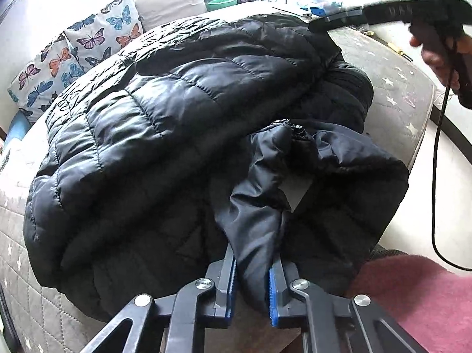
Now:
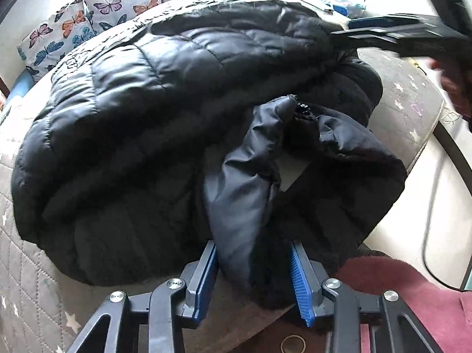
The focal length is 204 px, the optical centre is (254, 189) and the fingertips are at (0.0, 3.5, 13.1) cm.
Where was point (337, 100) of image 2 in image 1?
[330, 109]
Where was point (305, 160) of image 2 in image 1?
[308, 175]
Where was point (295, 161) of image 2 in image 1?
[299, 178]
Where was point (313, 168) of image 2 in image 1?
[318, 182]
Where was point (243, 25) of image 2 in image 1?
[228, 51]
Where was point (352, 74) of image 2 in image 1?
[341, 80]
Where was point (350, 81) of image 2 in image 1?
[340, 88]
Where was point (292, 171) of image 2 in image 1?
[297, 189]
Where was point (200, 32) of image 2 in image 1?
[187, 66]
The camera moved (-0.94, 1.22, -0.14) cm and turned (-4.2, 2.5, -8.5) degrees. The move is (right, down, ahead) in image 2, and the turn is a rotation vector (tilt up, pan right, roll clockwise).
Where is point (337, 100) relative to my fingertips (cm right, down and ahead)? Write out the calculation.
In image 1: (330, 109)
Lens distortion: too large to triangulate
Depth ≈ 19.4 cm
Right of the camera ≈ 9.1 cm
Down from the camera ≈ -9.7 cm
Offset = (right, down, depth) − fingertips = (9.1, -9.7, 19.4) − (0.0, 3.5, 13.1) = (9.1, -13.2, 6.3) cm
Between the fingers? no
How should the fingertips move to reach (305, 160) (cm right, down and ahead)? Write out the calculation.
In image 1: (308, 175)
Lens distortion: small
Without the rotation = (308, 175) rotated by (4.2, -2.5, 8.5) degrees = (301, 168)
Shift in y = 168 − 160 = 8 px, too small to triangulate
Depth ≈ 18.7 cm
Right of the camera = (x − centre x) × depth / focal length = (305 − 254) × 18.7 / 204 = 4.7 cm
Down from the camera = (y − centre y) × depth / focal length = (160 − 189) × 18.7 / 204 = -2.7 cm
Offset = (right, down, depth) − fingertips = (4.7, -2.7, 18.7) − (0.0, 3.5, 13.1) = (4.7, -6.2, 5.6) cm
Between the fingers? no
